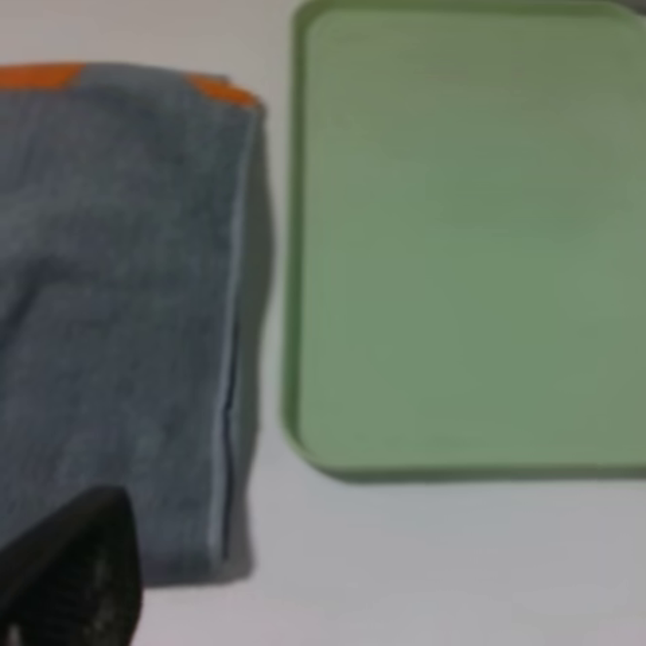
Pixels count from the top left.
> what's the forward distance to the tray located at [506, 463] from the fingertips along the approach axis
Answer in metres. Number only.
0.266
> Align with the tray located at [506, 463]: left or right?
right
